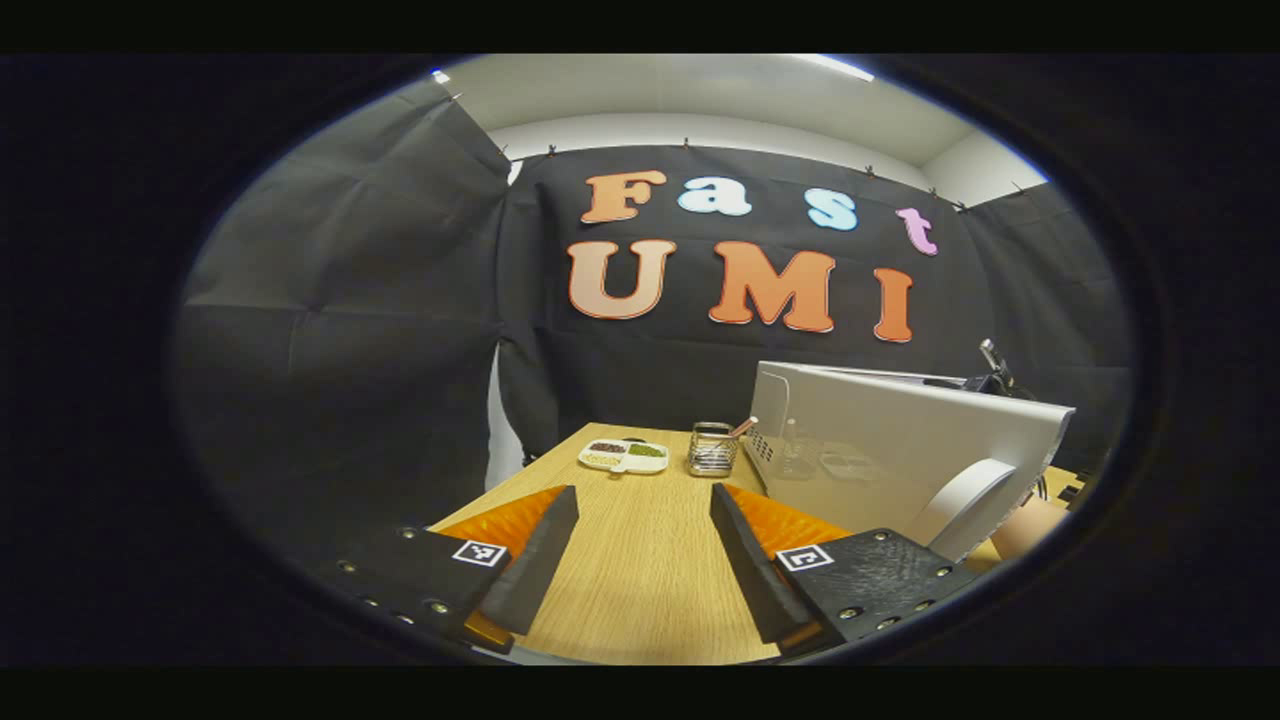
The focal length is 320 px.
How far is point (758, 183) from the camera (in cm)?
85.2
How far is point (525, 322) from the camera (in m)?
1.012
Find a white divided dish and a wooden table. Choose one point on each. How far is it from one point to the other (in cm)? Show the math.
White divided dish: pixel (624, 455), depth ≈ 60.1 cm
Wooden table: pixel (640, 590), depth ≈ 22.6 cm
Gap in the image plane ≈ 4.7 cm
Depth gap = 60.1 - 22.6 = 37.5 cm
Distance = √(gap in the image plane² + depth gap²) = √(4.7² + 37.5²) = 37.8 cm
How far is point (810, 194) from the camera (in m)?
0.826
